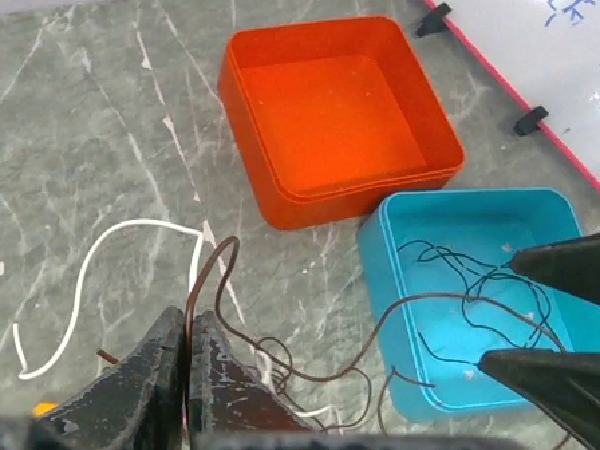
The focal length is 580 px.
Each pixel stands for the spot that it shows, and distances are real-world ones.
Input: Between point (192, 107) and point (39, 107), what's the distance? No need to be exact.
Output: Just about 144 mm.
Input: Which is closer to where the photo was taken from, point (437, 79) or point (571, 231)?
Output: Point (571, 231) sits closer.
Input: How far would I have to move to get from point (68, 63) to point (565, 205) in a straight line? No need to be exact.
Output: I get 482 mm.
